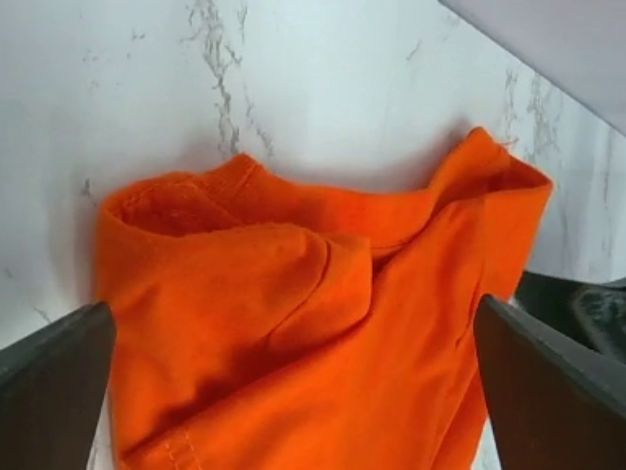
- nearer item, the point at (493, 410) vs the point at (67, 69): the point at (493, 410)
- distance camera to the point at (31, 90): 143mm
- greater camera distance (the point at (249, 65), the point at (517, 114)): the point at (517, 114)
